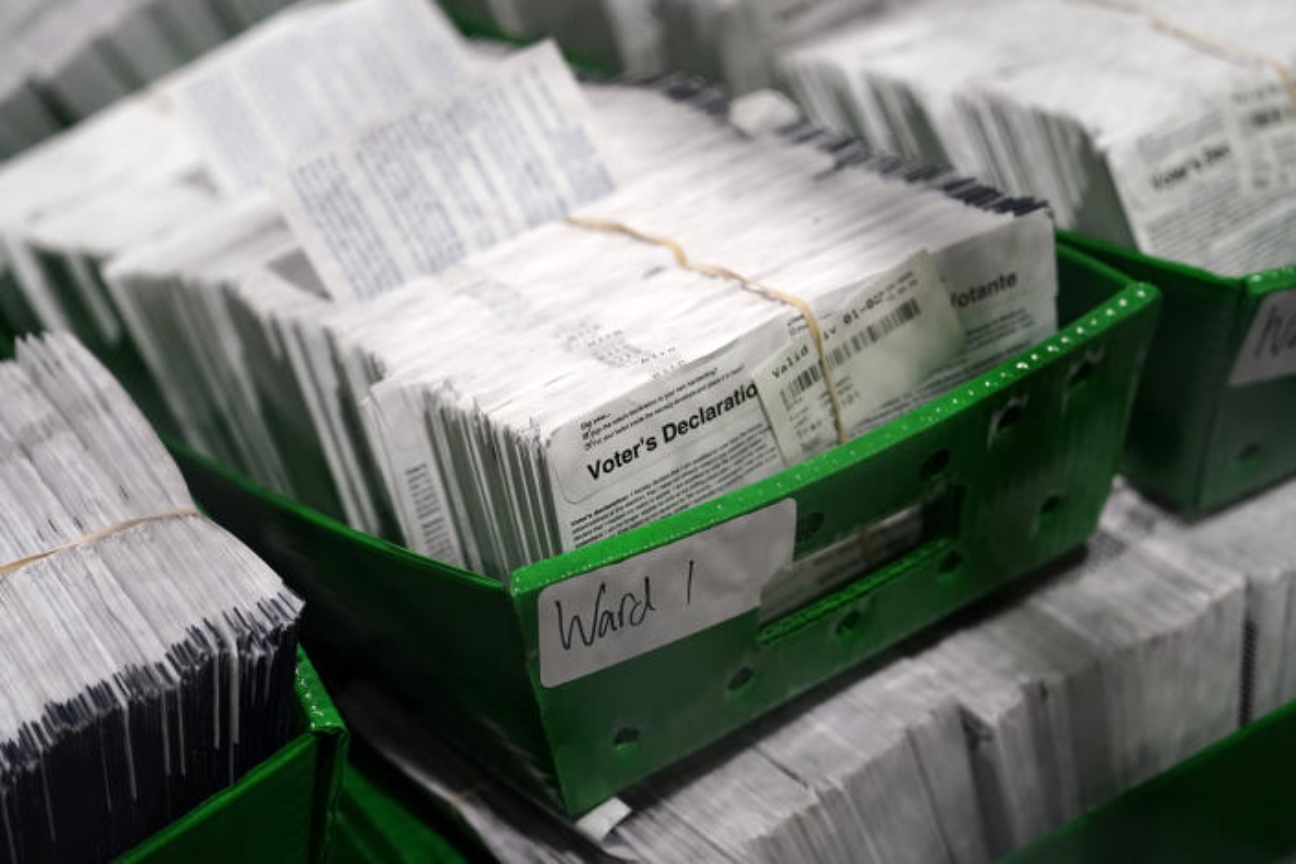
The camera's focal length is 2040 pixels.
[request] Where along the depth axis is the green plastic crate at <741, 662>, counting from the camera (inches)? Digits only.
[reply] 31.6
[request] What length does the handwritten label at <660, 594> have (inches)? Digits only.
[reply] 4.0
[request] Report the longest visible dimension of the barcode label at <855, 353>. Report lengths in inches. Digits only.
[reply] 3.5
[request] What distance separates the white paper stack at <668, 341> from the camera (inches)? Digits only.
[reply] 31.0
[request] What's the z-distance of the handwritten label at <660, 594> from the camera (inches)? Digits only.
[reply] 29.4
